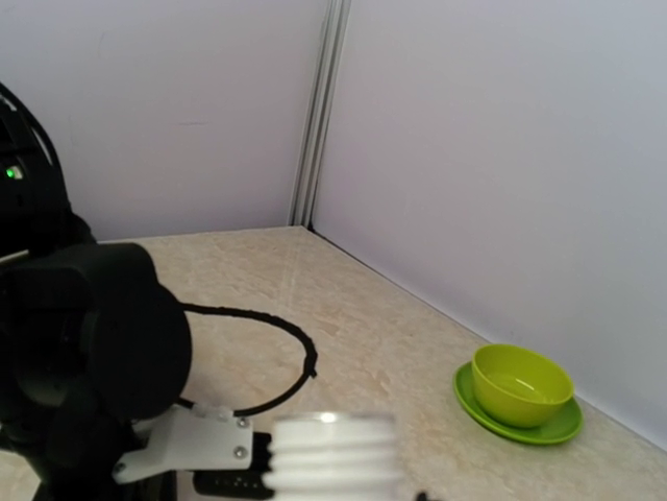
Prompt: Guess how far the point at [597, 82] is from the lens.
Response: The z-distance from the camera to the point at [597, 82] is 595 mm.

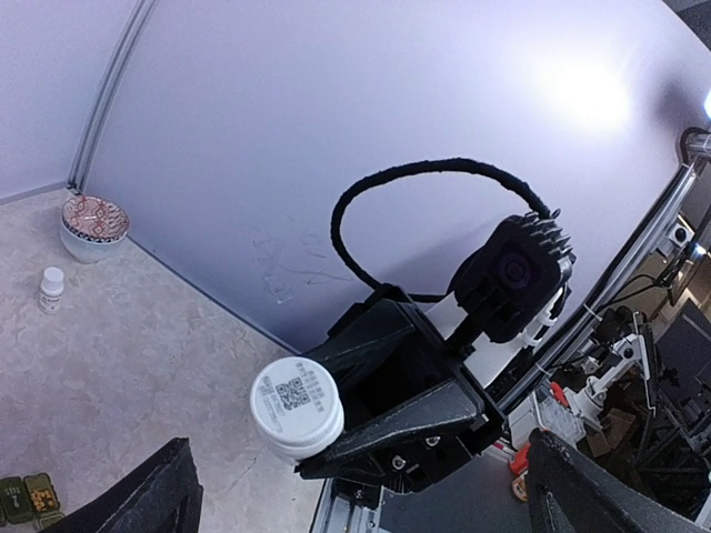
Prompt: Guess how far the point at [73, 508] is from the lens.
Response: The z-distance from the camera to the point at [73, 508] is 258 mm.

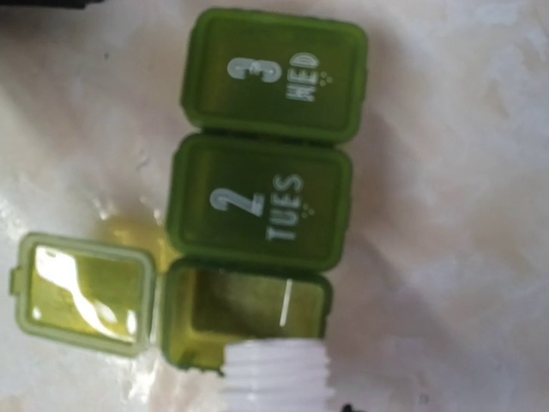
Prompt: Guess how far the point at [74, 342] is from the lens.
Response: The z-distance from the camera to the point at [74, 342] is 106 mm.

